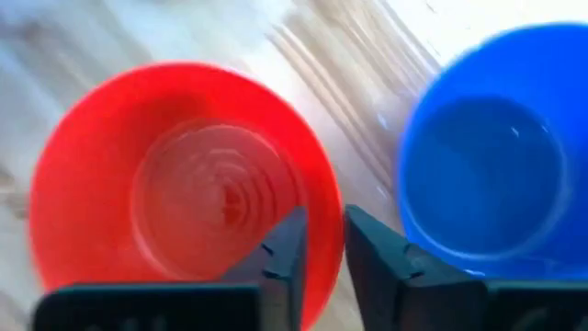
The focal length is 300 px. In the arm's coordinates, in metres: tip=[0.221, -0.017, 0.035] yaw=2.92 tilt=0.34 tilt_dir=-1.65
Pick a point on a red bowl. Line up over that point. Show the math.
Red bowl: pixel (185, 160)
Where the gripper would land: (324, 201)
Error right in the image ≈ -0.069 m
Error up in the image ≈ 0.020 m
Image right, in the arm's axes = (cos(yaw), sin(yaw)) = (cos(2.92), sin(2.92)) = (-0.976, 0.220)
Image up, in the arm's axes = (-sin(yaw), cos(yaw)) = (-0.220, -0.976)
Move = error right × image right + error up × image up = -0.069 × (-0.976, 0.220) + 0.020 × (-0.220, -0.976) = (0.063, -0.035) m
Goal = tip + move = (0.221, -0.017) + (0.063, -0.035) = (0.284, -0.052) m
Distance to move = √(0.063² + (-0.035)²) = 0.072 m
Lined up before moving (within 0.02 m)? 0.072 ≥ 0.02, so no
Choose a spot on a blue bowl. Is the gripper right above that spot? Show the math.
Blue bowl: pixel (492, 170)
Where the gripper would land: (324, 201)
Error right in the image ≈ 0.089 m
Error up in the image ≈ 0.016 m
Image right, in the arm's axes = (cos(yaw), sin(yaw)) = (cos(2.92), sin(2.92)) = (-0.976, 0.220)
Image up, in the arm's axes = (-sin(yaw), cos(yaw)) = (-0.220, -0.976)
Move = error right × image right + error up × image up = 0.089 × (-0.976, 0.220) + 0.016 × (-0.220, -0.976) = (-0.090, 0.004) m
Goal = tip + move = (0.221, -0.017) + (-0.090, 0.004) = (0.131, -0.013) m
Distance to move = √((-0.090)² + 0.004²) = 0.090 m
Lined up (within 0.02 m)? 0.090 ≥ 0.02, so no
